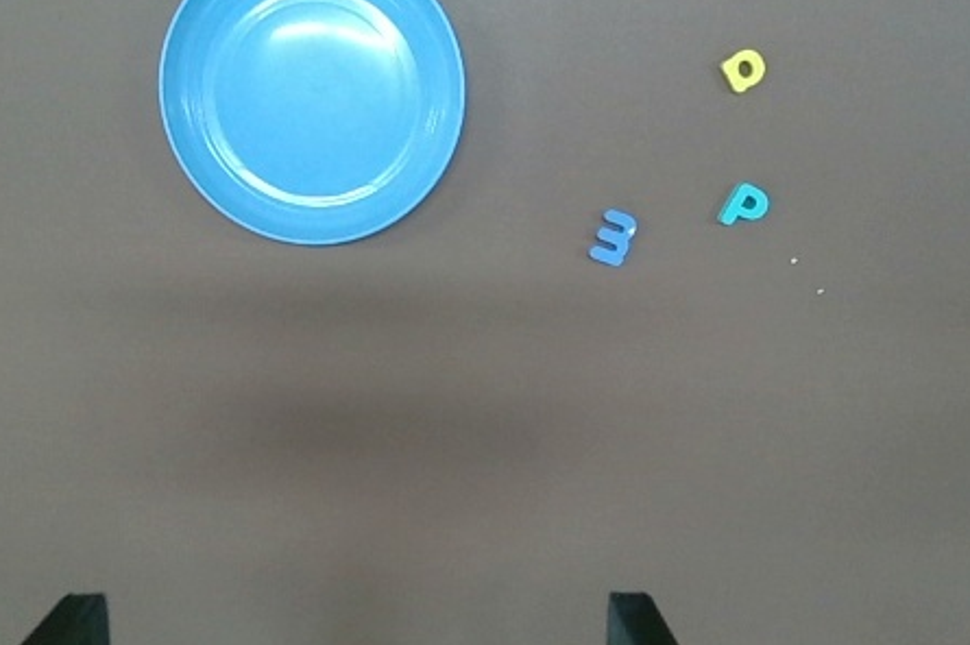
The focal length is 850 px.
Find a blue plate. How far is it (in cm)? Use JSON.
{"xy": [312, 75], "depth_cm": 56.3}
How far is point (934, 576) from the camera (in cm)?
65.8
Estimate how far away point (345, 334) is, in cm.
60.8
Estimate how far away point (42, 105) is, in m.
0.569
